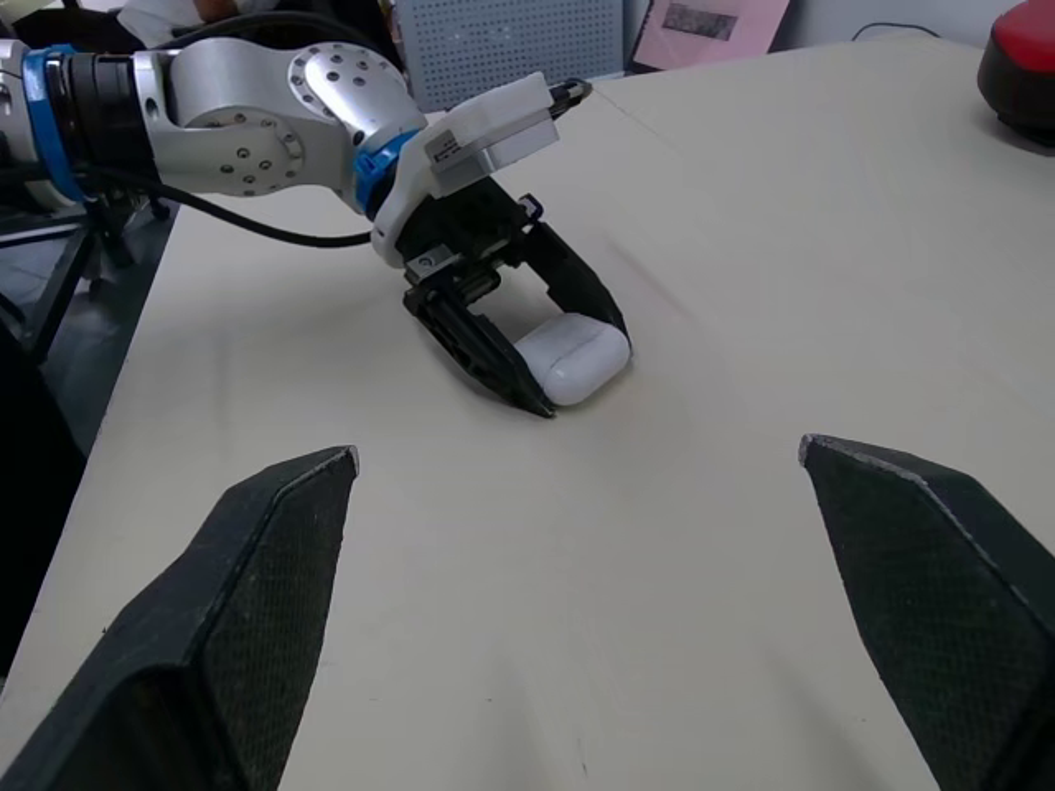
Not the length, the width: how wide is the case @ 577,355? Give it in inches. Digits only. 1.9
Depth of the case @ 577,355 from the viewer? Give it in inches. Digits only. 12.1
